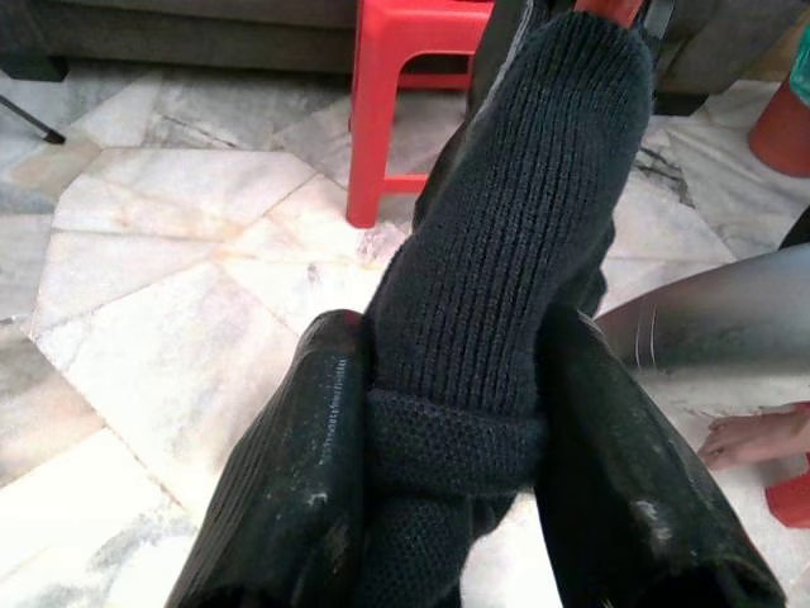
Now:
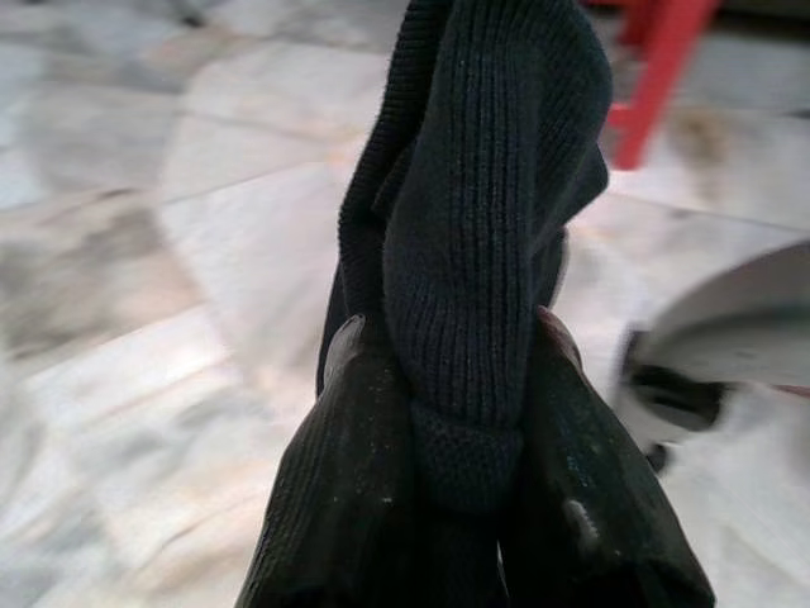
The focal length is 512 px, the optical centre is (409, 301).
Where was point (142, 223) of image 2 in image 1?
[24, 353]
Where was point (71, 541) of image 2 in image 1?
out of view
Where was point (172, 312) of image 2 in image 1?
[72, 442]
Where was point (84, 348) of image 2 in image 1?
out of view
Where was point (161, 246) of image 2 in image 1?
[50, 374]
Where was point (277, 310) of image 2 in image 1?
[189, 418]
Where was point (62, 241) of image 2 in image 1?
out of view
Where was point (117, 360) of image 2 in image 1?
[11, 510]
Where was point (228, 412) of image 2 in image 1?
[151, 536]
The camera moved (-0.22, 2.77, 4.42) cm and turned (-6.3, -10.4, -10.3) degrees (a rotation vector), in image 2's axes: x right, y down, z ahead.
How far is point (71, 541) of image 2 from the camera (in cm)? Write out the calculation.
Same point in image 1: out of view, so can't triangulate
Depth by eye ~ 72.8 cm
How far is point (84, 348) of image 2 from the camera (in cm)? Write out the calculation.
Same point in image 1: out of view, so can't triangulate
Depth by eye ~ 84.9 cm
